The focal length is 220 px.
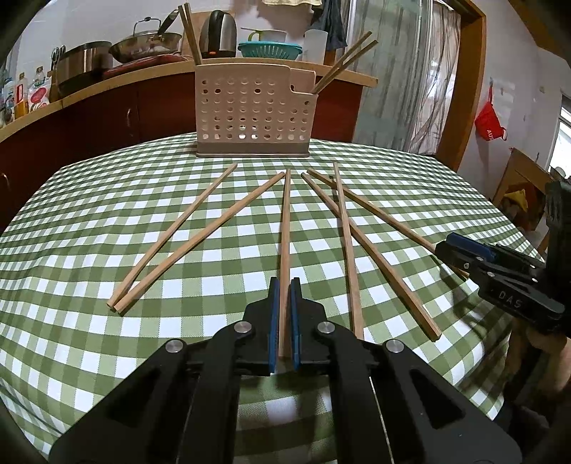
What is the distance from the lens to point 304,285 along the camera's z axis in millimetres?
150

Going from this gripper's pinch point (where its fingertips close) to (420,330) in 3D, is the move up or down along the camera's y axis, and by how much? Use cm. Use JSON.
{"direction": "down", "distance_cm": 3.6}

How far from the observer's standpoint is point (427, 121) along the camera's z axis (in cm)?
154.4

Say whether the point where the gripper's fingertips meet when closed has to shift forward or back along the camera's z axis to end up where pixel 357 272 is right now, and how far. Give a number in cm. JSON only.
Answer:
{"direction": "forward", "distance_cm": 3.1}

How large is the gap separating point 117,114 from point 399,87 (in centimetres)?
180.3

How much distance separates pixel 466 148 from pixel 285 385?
2.261 m

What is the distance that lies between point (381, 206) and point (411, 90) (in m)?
1.661

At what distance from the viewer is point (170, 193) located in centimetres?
22.4

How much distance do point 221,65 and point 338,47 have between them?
1.041 metres

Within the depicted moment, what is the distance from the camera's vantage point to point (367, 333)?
122 millimetres

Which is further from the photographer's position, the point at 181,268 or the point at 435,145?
the point at 435,145

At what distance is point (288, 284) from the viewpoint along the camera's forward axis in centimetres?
13.9

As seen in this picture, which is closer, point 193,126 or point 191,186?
point 191,186

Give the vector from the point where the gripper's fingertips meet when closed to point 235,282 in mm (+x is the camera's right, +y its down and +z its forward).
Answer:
(-34, 1, 14)

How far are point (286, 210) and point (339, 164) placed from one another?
0.592ft

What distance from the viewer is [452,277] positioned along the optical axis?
0.163 metres

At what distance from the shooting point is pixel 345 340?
0.218 feet

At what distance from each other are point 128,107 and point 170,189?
0.562 meters

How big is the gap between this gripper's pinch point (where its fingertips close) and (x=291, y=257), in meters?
0.040

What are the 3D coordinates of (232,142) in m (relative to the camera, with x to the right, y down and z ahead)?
(-0.079, -0.133, 0.307)

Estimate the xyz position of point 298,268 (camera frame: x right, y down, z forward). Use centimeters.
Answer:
(1.0, 2.8, 16.0)

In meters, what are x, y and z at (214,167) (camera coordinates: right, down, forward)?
(-0.099, -0.088, 0.288)

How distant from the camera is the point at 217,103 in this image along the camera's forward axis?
26.4cm

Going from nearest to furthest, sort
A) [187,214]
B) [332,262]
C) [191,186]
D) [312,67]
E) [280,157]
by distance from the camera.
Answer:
1. [332,262]
2. [187,214]
3. [191,186]
4. [280,157]
5. [312,67]

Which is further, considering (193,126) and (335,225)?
(193,126)

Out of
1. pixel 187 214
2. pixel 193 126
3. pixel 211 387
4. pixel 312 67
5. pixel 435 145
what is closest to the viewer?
pixel 211 387

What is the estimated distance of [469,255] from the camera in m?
0.140
